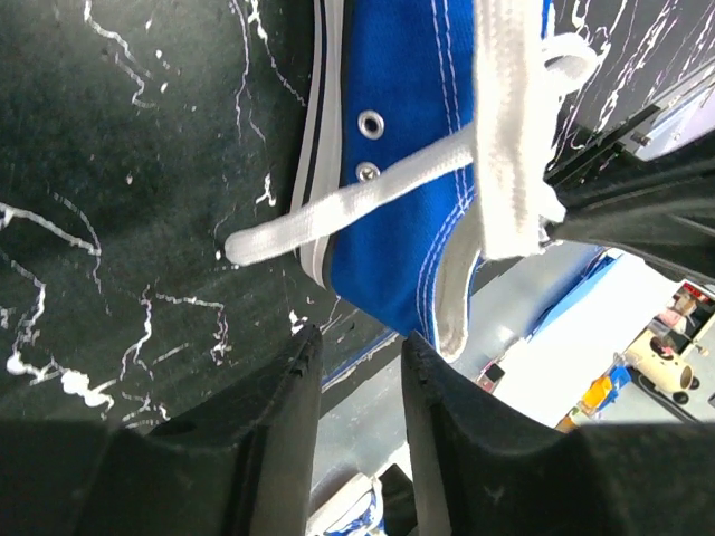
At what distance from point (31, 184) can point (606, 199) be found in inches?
6.68

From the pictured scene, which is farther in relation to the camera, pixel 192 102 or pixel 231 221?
pixel 231 221

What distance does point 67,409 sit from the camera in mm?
187

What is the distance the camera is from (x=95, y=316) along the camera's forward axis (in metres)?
0.168

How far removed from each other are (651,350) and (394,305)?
9.855ft

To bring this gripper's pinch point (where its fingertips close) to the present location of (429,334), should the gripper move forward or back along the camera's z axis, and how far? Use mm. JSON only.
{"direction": "forward", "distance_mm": 41}

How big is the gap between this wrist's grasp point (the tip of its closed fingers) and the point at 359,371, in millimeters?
247

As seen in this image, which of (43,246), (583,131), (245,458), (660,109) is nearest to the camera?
(245,458)

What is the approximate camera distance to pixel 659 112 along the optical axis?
49.8 cm

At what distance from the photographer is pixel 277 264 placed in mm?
221

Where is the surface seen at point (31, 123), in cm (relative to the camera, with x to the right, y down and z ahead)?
(-7.8, -3.5, 11.6)

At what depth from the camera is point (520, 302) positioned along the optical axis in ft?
2.161

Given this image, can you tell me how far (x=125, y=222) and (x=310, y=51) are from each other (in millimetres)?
80

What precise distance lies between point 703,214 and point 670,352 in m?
3.059

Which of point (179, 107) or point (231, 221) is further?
point (231, 221)

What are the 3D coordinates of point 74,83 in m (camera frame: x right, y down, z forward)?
(-0.068, -0.045, 0.117)

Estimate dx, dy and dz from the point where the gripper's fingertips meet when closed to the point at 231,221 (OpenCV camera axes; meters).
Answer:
(-0.048, -0.037, 0.034)

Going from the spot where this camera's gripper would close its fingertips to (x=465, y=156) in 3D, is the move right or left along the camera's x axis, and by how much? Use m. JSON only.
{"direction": "right", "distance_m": 0.029}

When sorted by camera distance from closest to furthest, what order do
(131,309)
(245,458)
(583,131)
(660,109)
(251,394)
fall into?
(245,458) → (251,394) → (131,309) → (583,131) → (660,109)

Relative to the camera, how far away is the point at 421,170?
13.9 centimetres

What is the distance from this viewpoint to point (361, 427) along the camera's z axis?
507 millimetres

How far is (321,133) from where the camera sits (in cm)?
16.9

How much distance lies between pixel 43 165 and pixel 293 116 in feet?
0.260

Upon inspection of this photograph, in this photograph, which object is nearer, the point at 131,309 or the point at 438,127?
the point at 438,127

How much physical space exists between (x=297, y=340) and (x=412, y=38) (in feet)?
0.273

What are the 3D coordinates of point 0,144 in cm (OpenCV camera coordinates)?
(-8.4, -2.9, 11.5)

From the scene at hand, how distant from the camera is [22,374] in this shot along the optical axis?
0.163m
